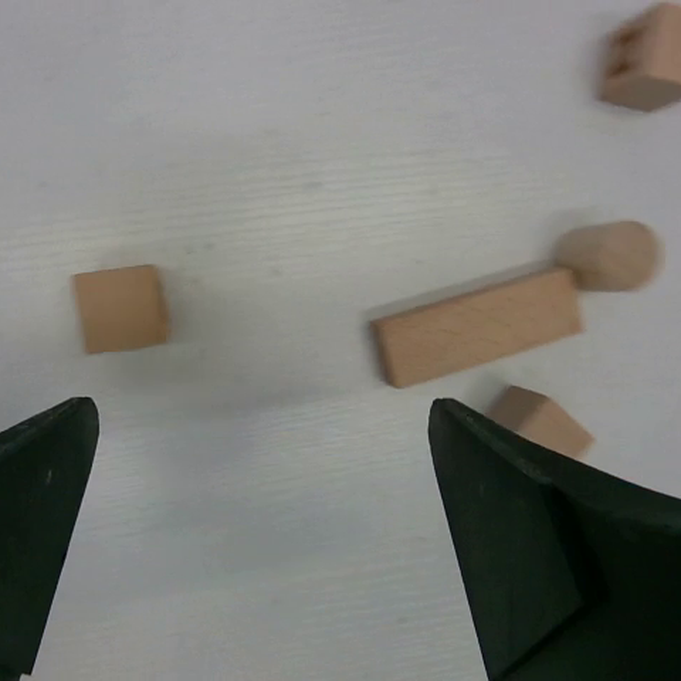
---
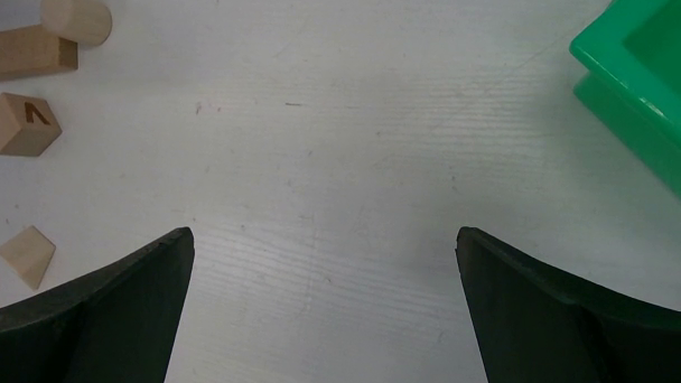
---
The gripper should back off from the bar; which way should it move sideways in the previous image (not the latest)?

left

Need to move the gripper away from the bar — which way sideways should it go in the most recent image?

right

